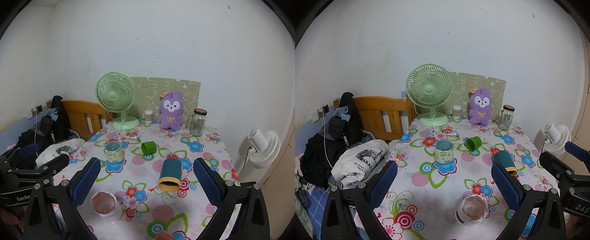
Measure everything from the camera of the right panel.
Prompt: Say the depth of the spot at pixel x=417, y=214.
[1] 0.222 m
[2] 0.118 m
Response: [1]

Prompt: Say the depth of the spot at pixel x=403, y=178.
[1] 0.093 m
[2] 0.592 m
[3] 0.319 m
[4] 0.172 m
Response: [3]

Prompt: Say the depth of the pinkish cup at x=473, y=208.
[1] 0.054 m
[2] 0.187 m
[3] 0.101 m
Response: [2]

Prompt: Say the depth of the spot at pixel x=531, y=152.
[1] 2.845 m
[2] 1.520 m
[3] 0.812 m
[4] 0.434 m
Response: [4]

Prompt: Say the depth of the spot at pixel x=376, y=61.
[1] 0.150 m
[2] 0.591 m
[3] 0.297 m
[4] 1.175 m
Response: [2]

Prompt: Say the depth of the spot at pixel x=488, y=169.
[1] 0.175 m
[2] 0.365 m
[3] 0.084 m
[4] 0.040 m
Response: [2]

